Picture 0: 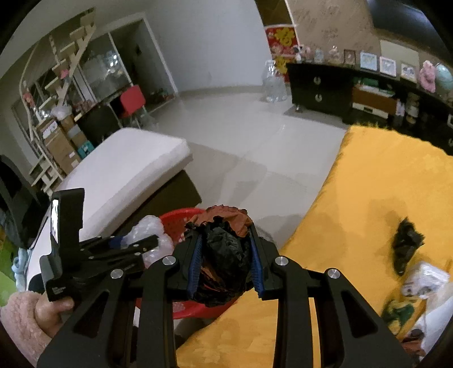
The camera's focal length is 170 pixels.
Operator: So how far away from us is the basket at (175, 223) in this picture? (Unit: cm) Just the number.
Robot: 34.6
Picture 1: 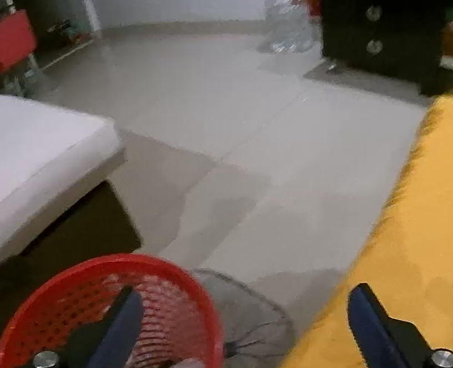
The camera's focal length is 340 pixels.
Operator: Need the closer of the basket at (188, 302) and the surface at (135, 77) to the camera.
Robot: basket at (188, 302)
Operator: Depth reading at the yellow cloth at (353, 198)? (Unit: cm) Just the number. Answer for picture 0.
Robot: 24.0
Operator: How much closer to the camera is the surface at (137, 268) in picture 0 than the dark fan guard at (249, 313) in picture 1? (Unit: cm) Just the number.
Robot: 27.2
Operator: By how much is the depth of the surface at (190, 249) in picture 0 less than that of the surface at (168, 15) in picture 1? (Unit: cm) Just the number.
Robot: 246.2
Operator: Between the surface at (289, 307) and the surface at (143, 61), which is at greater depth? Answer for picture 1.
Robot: surface at (143, 61)
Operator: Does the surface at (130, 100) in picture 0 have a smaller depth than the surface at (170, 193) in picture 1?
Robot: No
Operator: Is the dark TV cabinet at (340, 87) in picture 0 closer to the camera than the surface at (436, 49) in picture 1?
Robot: Yes
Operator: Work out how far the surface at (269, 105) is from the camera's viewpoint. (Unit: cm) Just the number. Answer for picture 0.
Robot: 155.0
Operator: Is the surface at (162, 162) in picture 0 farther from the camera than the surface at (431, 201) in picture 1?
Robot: Yes
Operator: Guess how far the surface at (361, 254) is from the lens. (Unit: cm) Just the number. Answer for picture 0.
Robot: 17.5
